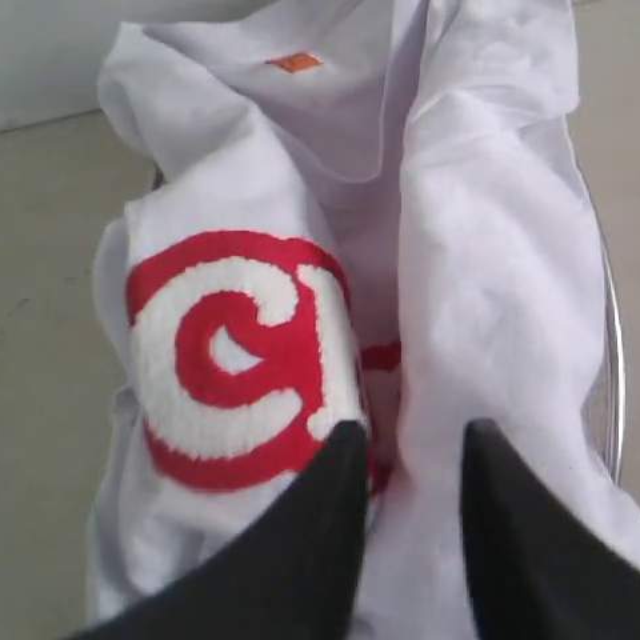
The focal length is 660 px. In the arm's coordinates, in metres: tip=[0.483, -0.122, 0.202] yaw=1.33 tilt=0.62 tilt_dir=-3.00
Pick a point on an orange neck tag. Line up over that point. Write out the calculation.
Orange neck tag: pixel (294, 63)
Where the gripper would land: (517, 450)
Error right in the image: about -0.099 m
Error up in the image: about 0.181 m
Image right, in the arm's axes = (cos(yaw), sin(yaw)) = (cos(1.33), sin(1.33)) = (0.238, 0.971)
Image up, in the arm's axes = (-sin(yaw), cos(yaw)) = (-0.971, 0.238)
Move = error right * image right + error up * image up = -0.099 * (0.238, 0.971) + 0.181 * (-0.971, 0.238) = (-0.199, -0.053) m
Goal = tip + move = (0.483, -0.122) + (-0.199, -0.053) = (0.284, -0.175) m
Distance to move = sqrt((-0.199)^2 + (-0.053)^2) = 0.206 m
Lined up before moving (within 0.02 m)? 0.206 >= 0.02, so no
